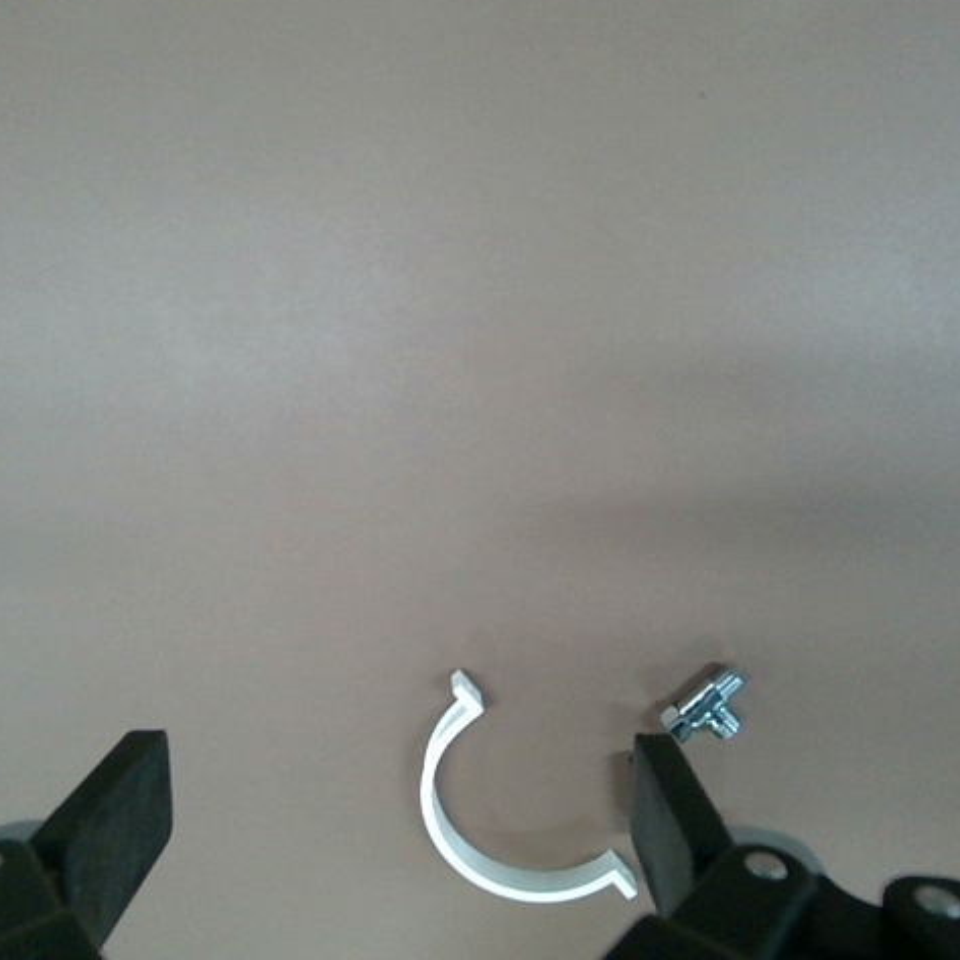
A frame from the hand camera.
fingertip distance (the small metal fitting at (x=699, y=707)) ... 412 millimetres.
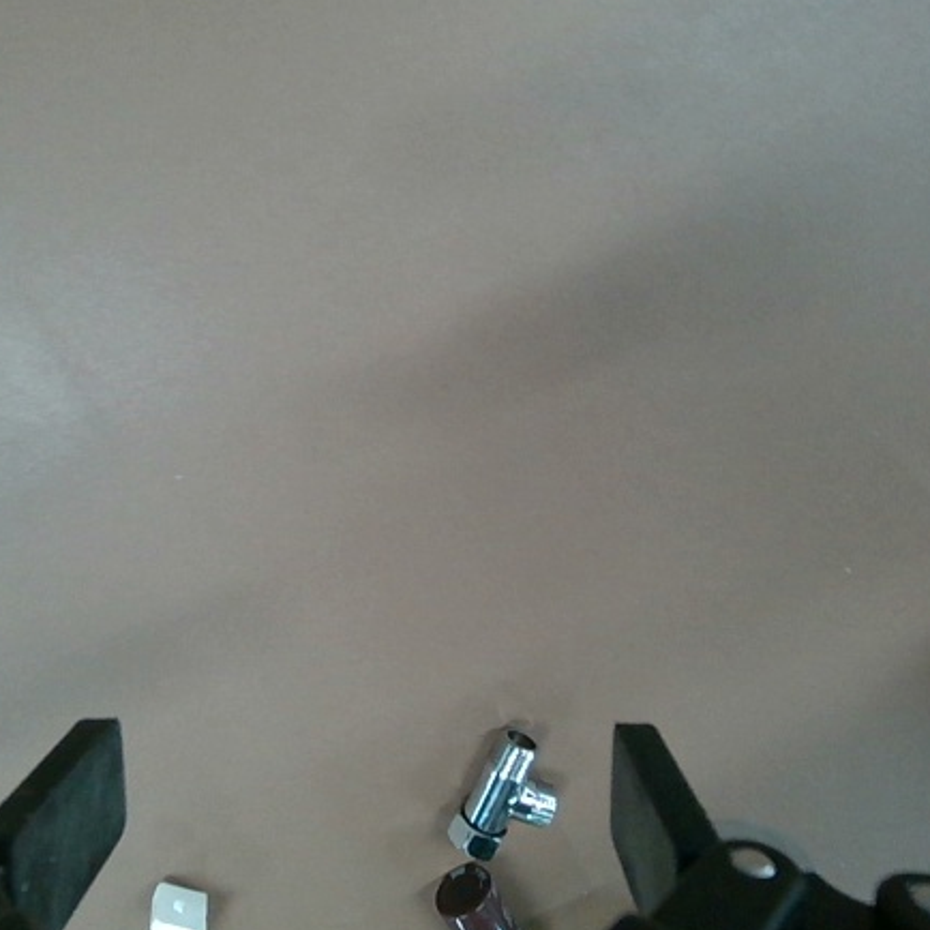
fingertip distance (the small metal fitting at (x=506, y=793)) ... 239 millimetres.
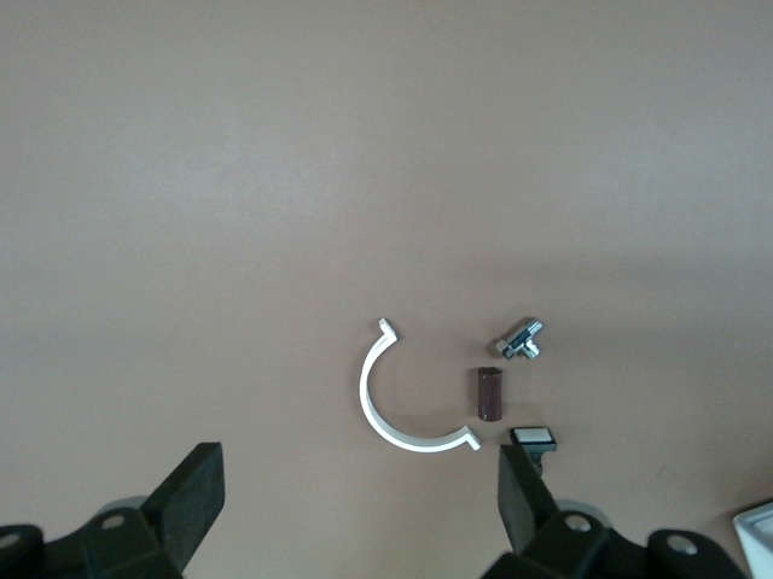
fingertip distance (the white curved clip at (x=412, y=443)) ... 443 millimetres.
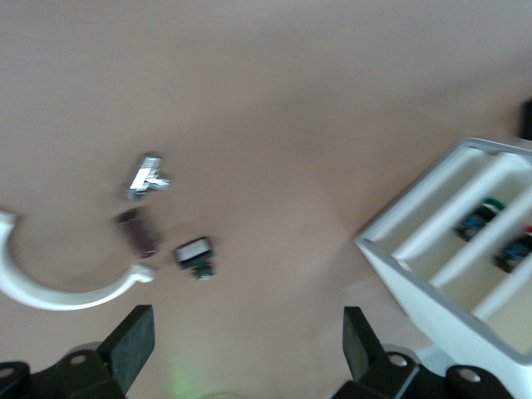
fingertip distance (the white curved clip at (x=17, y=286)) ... 369 millimetres.
